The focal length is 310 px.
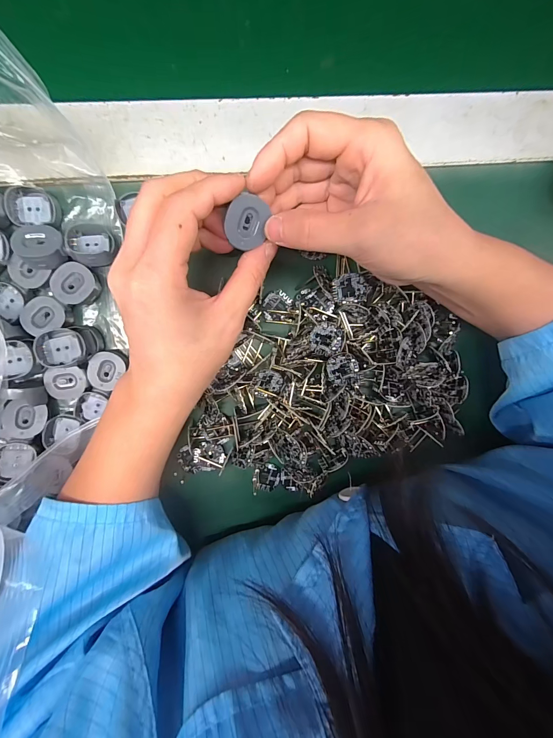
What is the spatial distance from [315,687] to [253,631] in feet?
0.123

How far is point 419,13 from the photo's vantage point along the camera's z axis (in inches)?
15.95

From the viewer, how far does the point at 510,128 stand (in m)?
0.237

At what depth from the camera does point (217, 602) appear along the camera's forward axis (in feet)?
0.619

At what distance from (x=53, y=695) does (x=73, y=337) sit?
19.2cm

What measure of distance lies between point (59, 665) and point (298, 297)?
257 millimetres

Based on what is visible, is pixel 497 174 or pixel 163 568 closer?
pixel 163 568

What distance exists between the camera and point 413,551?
0.610 feet

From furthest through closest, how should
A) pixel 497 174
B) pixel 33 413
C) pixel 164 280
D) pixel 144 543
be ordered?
pixel 497 174 → pixel 33 413 → pixel 144 543 → pixel 164 280

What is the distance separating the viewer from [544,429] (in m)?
0.209

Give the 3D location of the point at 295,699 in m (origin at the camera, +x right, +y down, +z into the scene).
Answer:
(0.008, 0.151, 0.143)

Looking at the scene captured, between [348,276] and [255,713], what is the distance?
0.778 feet

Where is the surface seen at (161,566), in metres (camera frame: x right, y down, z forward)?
(-0.076, 0.131, 0.206)

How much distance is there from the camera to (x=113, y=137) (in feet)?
0.694

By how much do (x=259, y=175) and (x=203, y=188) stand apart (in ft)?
0.104

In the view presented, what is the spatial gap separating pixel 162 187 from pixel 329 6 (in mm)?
533

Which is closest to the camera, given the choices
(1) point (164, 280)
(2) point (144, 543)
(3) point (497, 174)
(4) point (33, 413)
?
(1) point (164, 280)

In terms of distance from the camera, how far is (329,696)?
0.143 meters

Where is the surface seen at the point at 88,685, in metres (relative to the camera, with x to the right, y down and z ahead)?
(-0.091, 0.153, 0.151)

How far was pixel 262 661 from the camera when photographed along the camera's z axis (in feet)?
0.510

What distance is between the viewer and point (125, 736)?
0.138 metres
